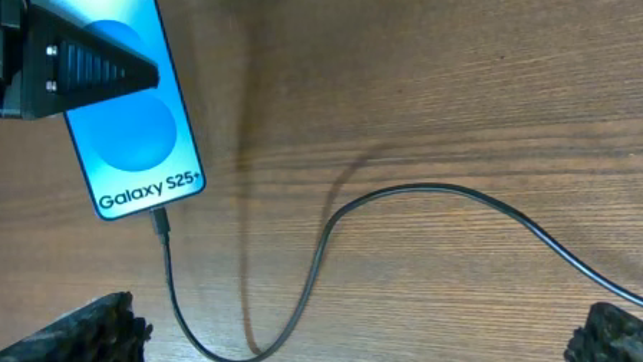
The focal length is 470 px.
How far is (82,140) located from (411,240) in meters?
0.223

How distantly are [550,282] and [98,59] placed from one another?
0.298 m

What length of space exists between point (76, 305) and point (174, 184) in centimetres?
23.1

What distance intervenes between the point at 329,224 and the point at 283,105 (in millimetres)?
95

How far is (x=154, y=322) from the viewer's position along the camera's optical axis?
1.395 feet

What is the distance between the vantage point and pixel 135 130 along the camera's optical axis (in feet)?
1.063

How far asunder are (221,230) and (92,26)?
173 millimetres

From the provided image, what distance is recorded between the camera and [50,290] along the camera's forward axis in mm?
505

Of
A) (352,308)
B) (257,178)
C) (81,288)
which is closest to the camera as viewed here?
(352,308)

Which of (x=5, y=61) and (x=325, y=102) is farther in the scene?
(x=325, y=102)

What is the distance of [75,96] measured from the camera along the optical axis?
28.8 centimetres

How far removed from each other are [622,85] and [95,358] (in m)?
0.261

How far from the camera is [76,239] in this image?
1.581 feet

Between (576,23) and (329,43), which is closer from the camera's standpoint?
(576,23)

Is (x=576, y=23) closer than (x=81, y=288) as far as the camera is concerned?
Yes

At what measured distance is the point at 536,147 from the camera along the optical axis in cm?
25.7

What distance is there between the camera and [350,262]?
32.2 centimetres

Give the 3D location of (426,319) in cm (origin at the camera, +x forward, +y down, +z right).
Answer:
(29.4, 8.7, 6.7)

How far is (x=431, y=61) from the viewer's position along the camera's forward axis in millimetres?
288

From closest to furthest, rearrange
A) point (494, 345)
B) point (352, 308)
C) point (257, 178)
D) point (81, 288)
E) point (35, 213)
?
point (494, 345)
point (352, 308)
point (257, 178)
point (81, 288)
point (35, 213)

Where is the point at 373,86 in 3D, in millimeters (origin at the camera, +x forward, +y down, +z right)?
(310, -64, 36)

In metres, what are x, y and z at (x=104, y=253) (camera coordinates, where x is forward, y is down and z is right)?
(0.460, 0.067, -0.202)

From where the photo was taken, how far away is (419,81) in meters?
0.293
